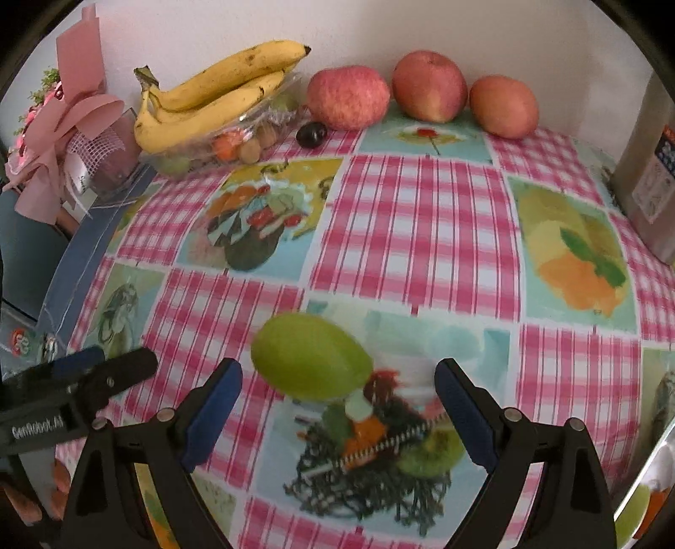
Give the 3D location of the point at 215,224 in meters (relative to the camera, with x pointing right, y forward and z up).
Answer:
(-0.097, 0.186, 0.053)

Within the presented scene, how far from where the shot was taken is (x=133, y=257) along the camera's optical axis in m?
0.202

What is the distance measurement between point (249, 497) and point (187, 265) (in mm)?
166

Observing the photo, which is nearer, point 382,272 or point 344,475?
point 344,475

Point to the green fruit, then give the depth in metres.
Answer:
(310, 357), 0.098 metres

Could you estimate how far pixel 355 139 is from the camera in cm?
20.6

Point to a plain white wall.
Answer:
(422, 25)

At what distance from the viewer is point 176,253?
0.185 m

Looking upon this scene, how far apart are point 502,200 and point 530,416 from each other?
137 mm

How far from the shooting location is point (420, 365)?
11.7 cm

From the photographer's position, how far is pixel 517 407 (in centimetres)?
9.6

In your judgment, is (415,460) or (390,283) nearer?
(415,460)

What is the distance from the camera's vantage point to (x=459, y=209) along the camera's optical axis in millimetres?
147

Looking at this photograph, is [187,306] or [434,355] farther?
[187,306]

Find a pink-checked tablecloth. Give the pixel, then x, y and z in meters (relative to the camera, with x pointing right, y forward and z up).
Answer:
[422,220], at (0.053, 0.149, 0.043)

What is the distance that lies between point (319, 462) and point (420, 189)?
0.174 m

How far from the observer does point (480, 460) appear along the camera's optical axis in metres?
0.061

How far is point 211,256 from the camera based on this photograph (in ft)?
0.567

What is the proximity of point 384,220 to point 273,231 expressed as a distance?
0.075 metres

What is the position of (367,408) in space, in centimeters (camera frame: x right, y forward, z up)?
(1.5, 11.4, -5.6)
